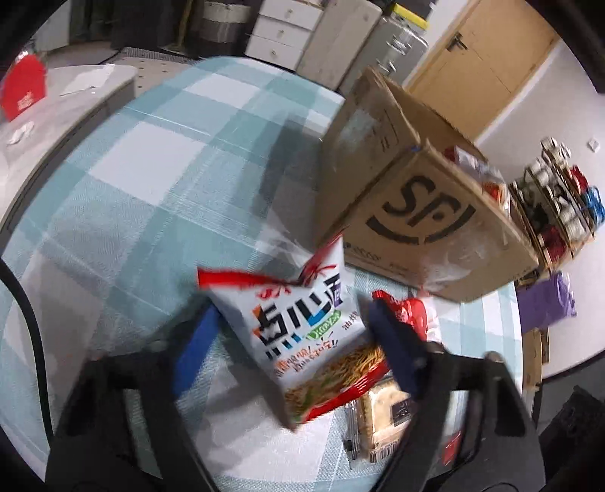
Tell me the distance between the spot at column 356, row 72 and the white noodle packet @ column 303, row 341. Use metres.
Around 1.949 metres.
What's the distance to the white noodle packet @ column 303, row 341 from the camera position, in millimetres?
Around 108 millimetres.
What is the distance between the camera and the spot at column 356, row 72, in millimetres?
Around 1442 millimetres.
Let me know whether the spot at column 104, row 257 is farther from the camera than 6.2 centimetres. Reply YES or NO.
YES.
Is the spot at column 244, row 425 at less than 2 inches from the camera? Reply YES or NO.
NO.
